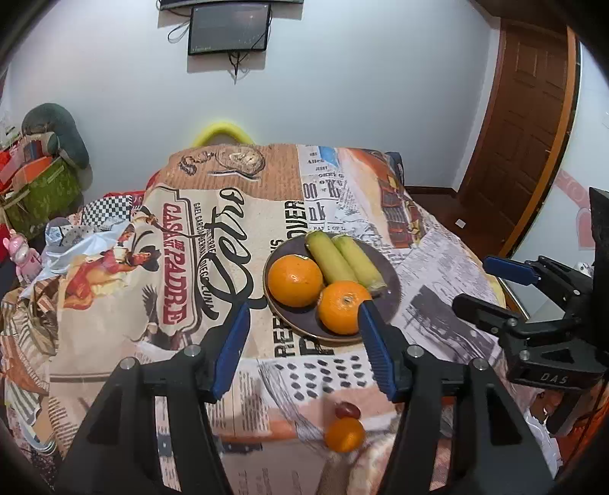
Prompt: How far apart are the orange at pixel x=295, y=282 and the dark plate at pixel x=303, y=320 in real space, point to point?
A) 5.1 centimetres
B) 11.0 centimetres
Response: A

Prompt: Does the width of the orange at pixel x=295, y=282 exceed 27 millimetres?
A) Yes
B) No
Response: A

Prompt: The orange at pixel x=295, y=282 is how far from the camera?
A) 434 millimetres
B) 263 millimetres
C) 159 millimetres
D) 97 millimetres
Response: B

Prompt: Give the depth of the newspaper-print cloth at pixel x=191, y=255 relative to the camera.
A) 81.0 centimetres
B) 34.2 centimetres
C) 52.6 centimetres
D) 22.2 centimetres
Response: B

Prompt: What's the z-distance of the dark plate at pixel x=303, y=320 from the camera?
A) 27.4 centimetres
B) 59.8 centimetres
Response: A

